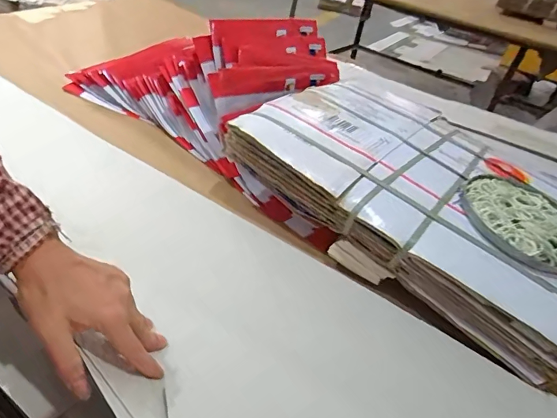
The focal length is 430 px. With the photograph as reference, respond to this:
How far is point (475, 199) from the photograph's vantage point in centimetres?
62.0

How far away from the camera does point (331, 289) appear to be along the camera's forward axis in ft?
1.886

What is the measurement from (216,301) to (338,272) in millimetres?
180

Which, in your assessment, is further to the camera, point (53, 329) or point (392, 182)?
point (392, 182)

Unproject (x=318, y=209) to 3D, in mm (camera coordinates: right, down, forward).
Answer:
(54, 1, 616)

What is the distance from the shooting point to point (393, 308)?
567 mm

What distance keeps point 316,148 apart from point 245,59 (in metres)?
0.299

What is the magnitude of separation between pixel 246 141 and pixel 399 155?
9.58 inches

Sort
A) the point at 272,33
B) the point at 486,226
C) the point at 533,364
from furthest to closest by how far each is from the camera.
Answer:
1. the point at 272,33
2. the point at 486,226
3. the point at 533,364

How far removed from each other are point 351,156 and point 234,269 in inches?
9.41

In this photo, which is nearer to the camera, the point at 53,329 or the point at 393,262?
the point at 53,329

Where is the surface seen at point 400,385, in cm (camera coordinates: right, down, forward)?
(12.4, 18.3, 46.7)

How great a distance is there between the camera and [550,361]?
0.512 m

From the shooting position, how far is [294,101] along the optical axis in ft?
2.413

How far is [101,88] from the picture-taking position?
2.906 feet

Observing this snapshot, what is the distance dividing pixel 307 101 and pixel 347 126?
0.085 metres

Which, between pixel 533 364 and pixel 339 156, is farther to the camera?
pixel 339 156

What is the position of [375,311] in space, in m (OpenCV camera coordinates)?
(0.118, 0.127, 0.556)

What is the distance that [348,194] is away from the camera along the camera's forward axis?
610 mm

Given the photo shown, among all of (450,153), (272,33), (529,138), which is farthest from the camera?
(529,138)

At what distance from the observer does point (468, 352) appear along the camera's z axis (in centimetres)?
54.1

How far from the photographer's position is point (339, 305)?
55.4 cm

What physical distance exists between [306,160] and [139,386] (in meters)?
0.376
